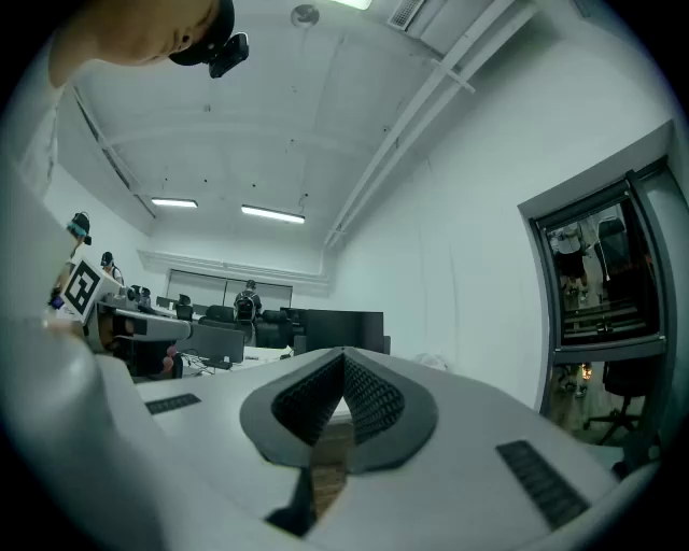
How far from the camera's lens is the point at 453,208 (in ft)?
3.641

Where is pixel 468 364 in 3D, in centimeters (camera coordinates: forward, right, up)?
(83.9, 81.6, -60.1)

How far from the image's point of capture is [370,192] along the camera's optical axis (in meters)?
2.065

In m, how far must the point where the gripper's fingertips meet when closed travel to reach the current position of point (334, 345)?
1.100

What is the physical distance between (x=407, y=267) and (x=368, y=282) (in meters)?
0.880

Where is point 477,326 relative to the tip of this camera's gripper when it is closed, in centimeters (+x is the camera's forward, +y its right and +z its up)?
(73.9, 85.3, -28.8)

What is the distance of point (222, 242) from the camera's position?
3432 millimetres

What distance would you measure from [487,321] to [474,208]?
770mm

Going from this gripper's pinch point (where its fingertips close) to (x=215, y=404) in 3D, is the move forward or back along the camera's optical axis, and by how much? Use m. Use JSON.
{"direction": "back", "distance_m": 0.066}

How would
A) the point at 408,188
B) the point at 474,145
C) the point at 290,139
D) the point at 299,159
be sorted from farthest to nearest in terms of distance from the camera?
1. the point at 299,159
2. the point at 290,139
3. the point at 408,188
4. the point at 474,145

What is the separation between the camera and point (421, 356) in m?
1.005

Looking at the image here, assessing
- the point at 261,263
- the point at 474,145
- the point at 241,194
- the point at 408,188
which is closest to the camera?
the point at 474,145

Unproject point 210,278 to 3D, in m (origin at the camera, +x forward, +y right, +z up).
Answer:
(3.593, -3.561, -0.128)

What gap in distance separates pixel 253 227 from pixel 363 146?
319.4 centimetres

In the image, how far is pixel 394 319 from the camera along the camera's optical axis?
5.666 ft

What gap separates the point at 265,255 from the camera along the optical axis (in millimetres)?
3745

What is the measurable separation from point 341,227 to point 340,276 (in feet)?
3.935

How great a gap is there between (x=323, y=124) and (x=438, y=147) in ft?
4.714

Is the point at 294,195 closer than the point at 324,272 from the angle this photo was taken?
Yes

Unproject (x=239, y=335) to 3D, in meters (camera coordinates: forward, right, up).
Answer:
(1.008, -0.756, -0.444)

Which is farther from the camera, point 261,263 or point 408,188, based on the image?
point 261,263

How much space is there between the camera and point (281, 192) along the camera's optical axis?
289.9 cm

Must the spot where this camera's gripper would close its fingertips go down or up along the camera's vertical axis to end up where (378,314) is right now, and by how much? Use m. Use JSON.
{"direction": "down", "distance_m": 0.281}

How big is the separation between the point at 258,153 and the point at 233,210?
1.811 m

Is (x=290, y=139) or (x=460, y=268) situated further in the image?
(x=290, y=139)

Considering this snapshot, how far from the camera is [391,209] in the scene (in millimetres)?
2035

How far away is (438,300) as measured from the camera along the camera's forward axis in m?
1.196
